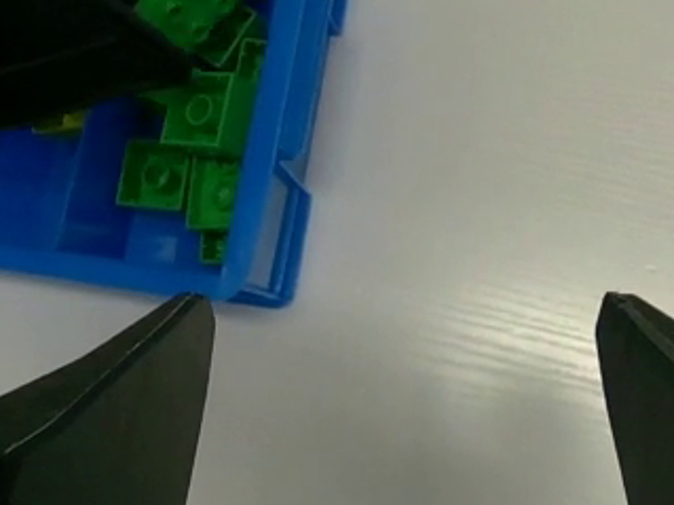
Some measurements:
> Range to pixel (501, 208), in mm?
Roughly 373 millimeters.
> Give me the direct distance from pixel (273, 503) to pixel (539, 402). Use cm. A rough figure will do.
Roughly 12 centimeters.
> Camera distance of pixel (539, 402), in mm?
Roughly 356 millimeters.
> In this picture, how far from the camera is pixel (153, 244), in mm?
Roughly 399 millimeters.
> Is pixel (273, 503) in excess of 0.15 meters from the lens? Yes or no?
Yes.
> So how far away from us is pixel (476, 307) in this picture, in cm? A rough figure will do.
Roughly 37 centimeters.
